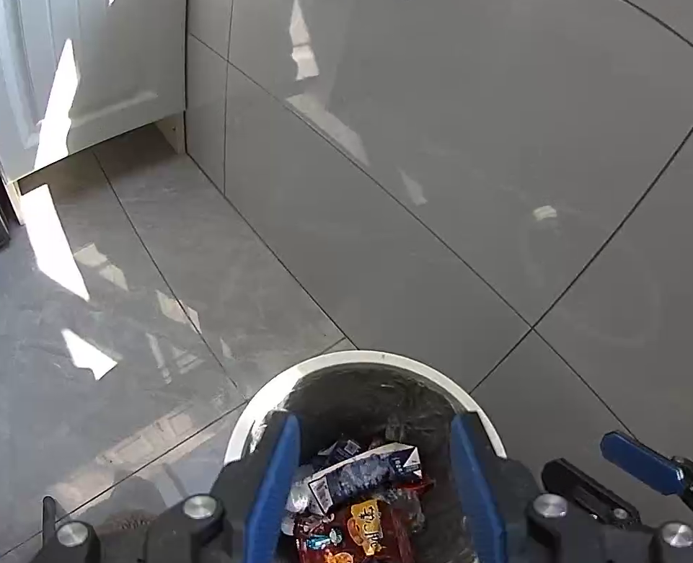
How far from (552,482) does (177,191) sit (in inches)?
34.27

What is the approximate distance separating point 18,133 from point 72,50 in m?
0.175

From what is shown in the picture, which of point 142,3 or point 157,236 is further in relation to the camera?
point 157,236

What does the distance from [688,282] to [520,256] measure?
16.1 cm

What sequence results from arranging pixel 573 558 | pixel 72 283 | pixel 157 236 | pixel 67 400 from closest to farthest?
pixel 573 558, pixel 67 400, pixel 72 283, pixel 157 236

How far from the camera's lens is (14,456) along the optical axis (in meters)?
0.490

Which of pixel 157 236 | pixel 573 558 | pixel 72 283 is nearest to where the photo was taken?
pixel 573 558

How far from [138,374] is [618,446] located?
25.05 inches

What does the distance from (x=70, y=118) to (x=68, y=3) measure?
22.7 centimetres

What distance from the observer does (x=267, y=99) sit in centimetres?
59.9

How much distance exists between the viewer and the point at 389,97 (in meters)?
0.425

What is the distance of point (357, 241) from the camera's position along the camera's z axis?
58.5 centimetres

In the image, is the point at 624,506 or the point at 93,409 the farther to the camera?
the point at 93,409

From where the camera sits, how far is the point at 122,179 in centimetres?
86.0

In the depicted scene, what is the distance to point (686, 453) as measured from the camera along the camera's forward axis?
0.304 metres

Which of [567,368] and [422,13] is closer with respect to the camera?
[422,13]

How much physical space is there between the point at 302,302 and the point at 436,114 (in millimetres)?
446

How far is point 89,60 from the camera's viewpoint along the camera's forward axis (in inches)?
24.01

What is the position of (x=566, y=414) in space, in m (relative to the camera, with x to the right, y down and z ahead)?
(0.235, 0.141, 0.418)

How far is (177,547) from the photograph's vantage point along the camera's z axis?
64 millimetres

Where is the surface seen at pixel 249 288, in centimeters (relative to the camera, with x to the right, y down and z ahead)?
(-16.9, 1.2, 75.5)

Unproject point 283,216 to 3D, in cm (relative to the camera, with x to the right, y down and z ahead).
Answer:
(-10.3, -10.6, 71.7)

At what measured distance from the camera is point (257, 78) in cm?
59.7
